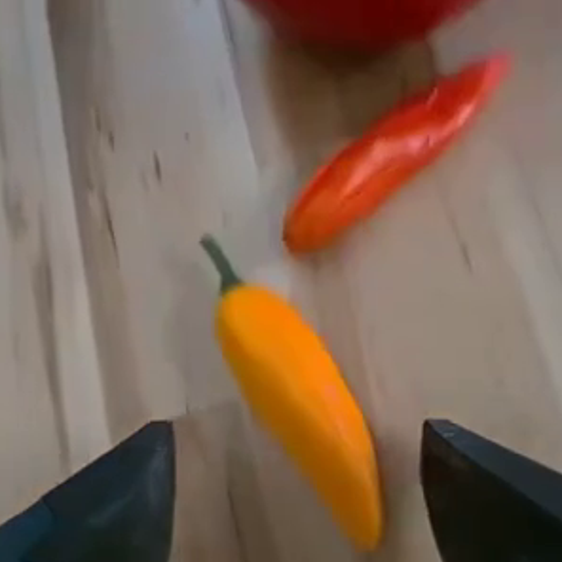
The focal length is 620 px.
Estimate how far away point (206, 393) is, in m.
0.13
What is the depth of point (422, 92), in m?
0.12
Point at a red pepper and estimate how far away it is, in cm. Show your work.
Position in the image: (393, 150)
Edges: (285, 241), (506, 57)
Apparent size = sqrt((506 - 285)^2 + (241 - 57)^2) = 288 px
Actual size: about 5.9 cm
Depth = focal length * actual size / apparent size = 620 * 5.9 / 288 = 12.7 cm
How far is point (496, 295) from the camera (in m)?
0.12
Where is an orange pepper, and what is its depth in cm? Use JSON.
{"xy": [297, 401], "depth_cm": 11.2}
